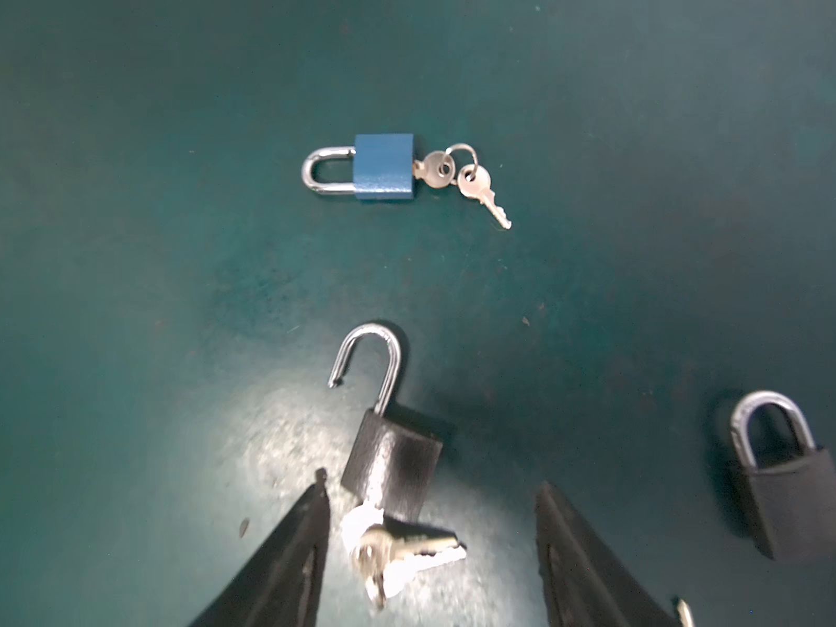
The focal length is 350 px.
From the camera's view, relative to the key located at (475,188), the dark padlock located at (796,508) is on the right.
Sliding the key over to the dark padlock would move it in the image in this vertical direction: down.
